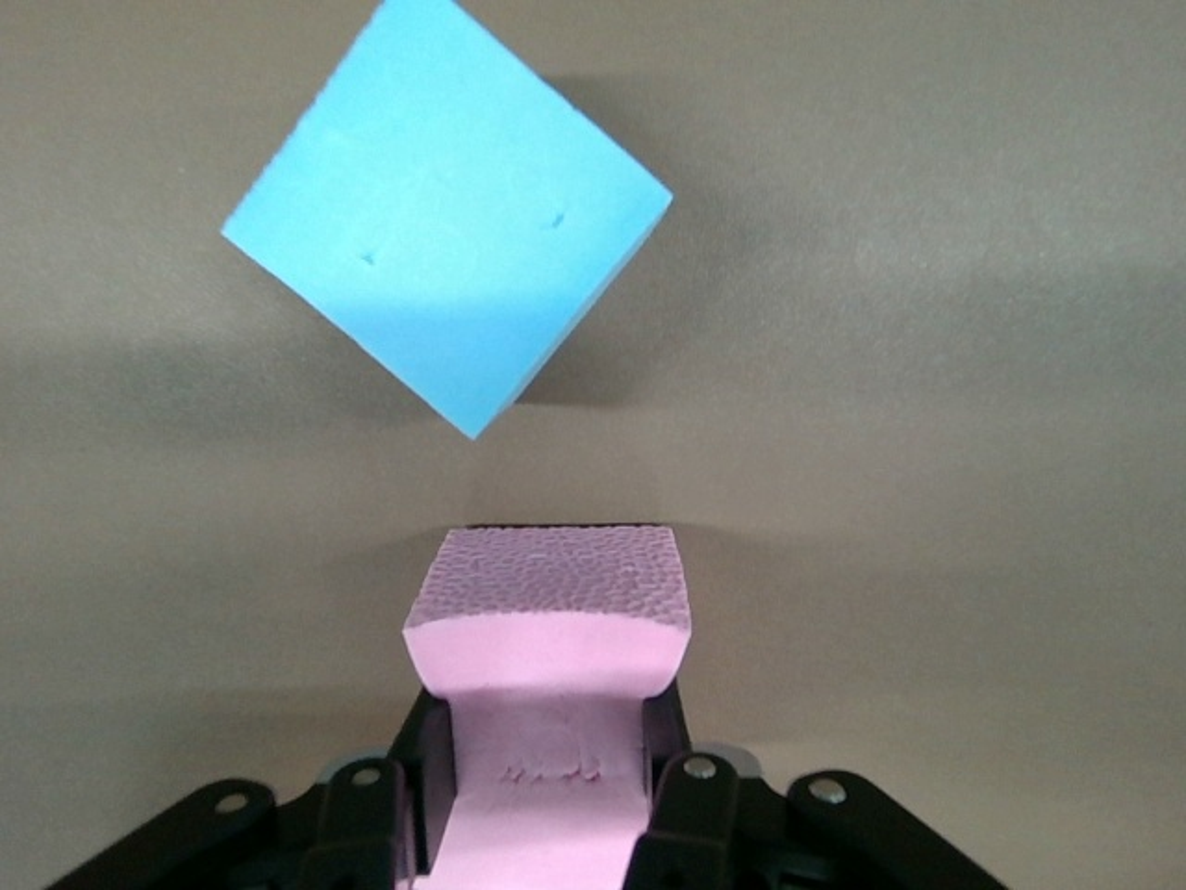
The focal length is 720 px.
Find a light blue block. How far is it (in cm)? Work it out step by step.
Location: (441, 204)
Opposite edges: (315, 100), (580, 317)
Span in pixels = sqrt((580 - 315)^2 + (317 - 100)^2) = 343 px
True span ≈ 6.1 cm
Depth = focal length * true span / span in pixels = 720 * 6.1 / 343 = 12.8 cm
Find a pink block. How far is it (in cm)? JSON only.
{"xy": [545, 631], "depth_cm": 14.0}
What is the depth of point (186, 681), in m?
0.21
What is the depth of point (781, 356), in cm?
19.3
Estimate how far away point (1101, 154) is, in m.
0.18
